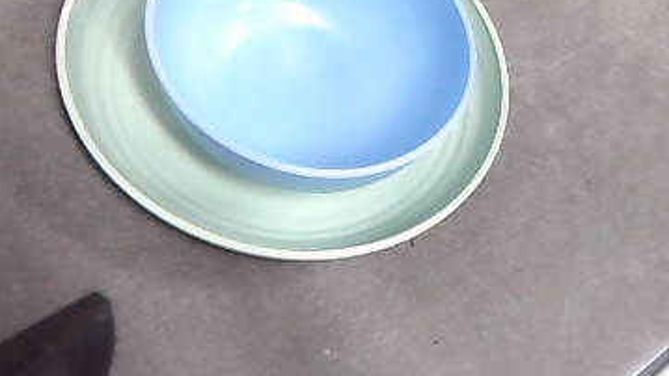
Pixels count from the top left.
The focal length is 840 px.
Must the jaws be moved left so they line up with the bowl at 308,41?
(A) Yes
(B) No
(A)
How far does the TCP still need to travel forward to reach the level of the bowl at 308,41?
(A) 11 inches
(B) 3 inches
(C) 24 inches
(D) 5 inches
(A)
